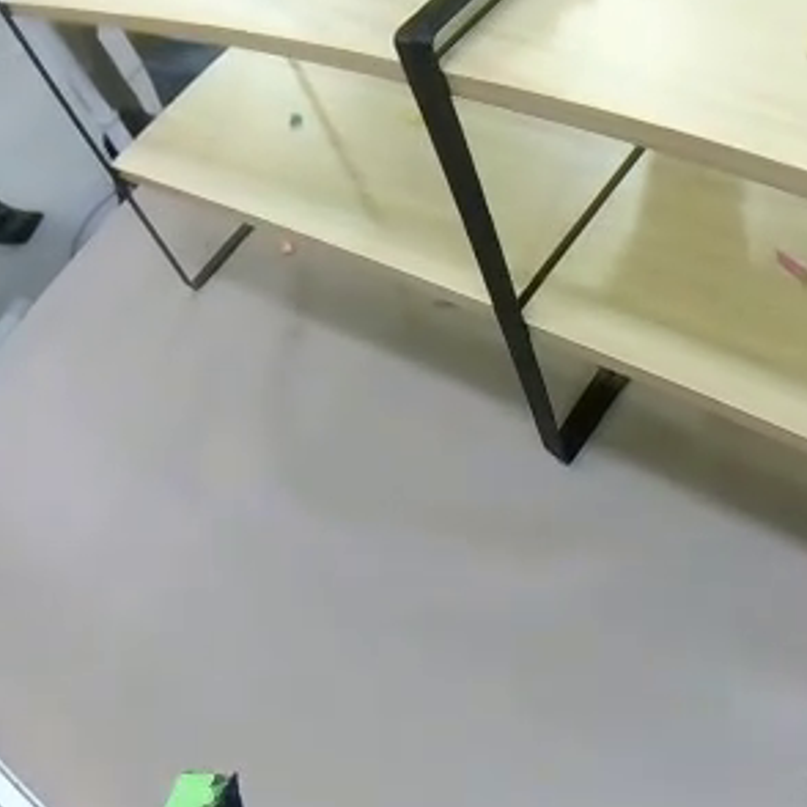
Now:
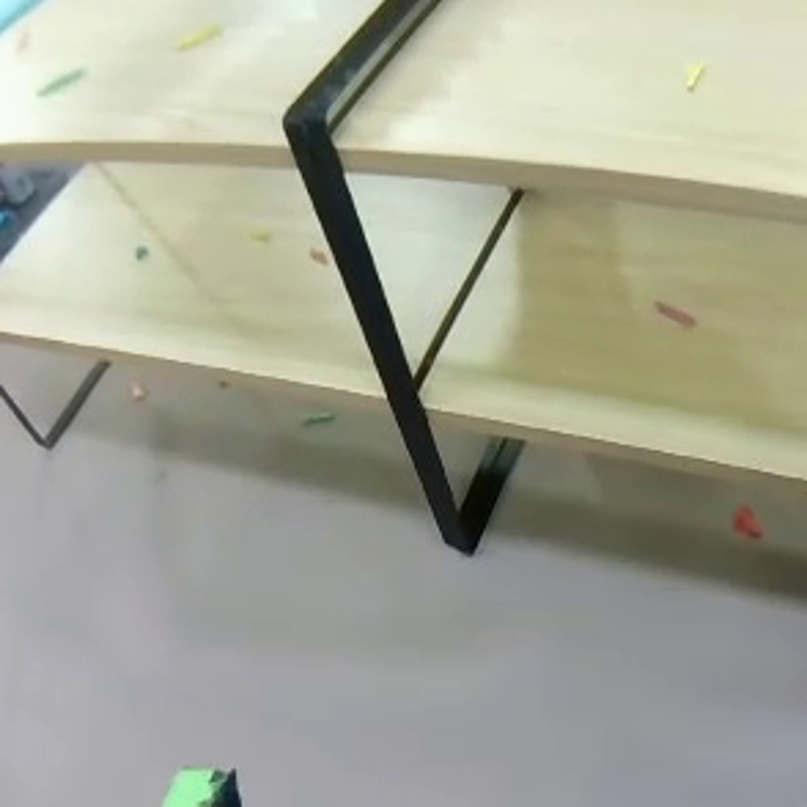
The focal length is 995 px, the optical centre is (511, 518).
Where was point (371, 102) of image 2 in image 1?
[490, 28]
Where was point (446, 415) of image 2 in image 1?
[546, 334]
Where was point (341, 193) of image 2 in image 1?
[449, 115]
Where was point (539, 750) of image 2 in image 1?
[587, 668]
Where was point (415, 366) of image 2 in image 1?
[523, 284]
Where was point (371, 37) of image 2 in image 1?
out of view
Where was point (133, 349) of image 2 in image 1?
[270, 218]
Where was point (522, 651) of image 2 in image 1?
[594, 569]
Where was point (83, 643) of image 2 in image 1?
[191, 483]
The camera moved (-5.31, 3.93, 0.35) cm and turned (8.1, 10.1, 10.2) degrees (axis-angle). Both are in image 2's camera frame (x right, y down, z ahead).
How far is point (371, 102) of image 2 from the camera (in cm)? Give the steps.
In image 1: (490, 28)
Lens distortion: too large to triangulate
Depth by eye ≈ 41.9 cm
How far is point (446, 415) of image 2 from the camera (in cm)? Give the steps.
In image 1: (546, 334)
Lens distortion: small
Corrected for the turn = (546, 334) rotated by (-8.1, -10.1, -10.2) degrees = (350, 487)
Parallax in x = 350 - 446 = -96 px
Pixels from centre = 350 - 511 = -161 px
Depth = (focal length × move right - pixels from centre × move ahead) / parallax = (995 × (-5.31) - (-161) × 0.35) / (-96) = (-5283.45 - (-56.35)) / (-96) = -5227.1 / (-96) = 54.4 cm
